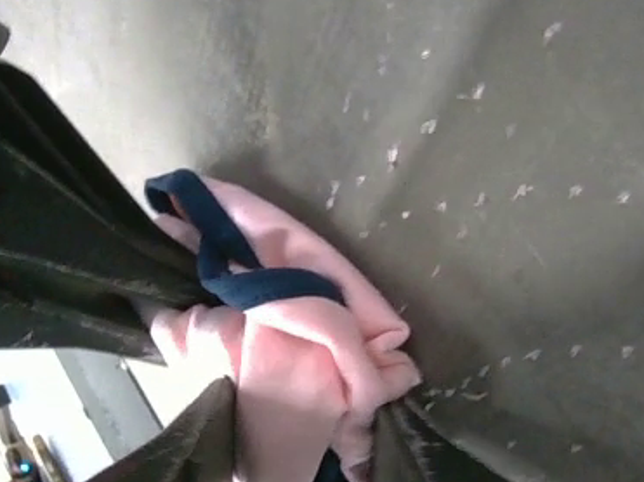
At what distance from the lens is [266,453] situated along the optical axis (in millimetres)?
129

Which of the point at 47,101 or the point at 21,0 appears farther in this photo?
the point at 21,0

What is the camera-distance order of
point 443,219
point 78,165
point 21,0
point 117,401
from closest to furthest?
point 443,219
point 78,165
point 21,0
point 117,401

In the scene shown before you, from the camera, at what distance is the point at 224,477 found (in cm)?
12.2

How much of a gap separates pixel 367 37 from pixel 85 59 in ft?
0.47

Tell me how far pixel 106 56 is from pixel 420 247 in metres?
0.14

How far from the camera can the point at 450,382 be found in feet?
0.43

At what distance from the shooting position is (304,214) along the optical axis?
153mm

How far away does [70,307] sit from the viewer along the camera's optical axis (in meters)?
0.14

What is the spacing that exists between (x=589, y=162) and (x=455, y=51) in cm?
2.7

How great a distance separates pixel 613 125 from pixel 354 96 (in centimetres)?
5.1

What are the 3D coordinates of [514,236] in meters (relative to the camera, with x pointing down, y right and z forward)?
(-0.001, 0.030, 0.106)

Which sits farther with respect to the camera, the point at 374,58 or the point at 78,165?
the point at 78,165

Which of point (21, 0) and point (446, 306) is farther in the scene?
point (21, 0)

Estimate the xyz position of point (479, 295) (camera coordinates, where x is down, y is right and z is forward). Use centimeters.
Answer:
(0.9, 2.7, 11.6)

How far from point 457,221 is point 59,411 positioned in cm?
47.8

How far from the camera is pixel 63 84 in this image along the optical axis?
0.26m

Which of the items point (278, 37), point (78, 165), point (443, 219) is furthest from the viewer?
point (78, 165)

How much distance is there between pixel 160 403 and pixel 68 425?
24.4 cm

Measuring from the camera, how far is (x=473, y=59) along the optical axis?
102mm

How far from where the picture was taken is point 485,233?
0.363 feet

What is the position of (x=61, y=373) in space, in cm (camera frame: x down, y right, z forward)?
(9.0, -17.5, 45.2)

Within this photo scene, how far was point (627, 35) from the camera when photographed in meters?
0.08
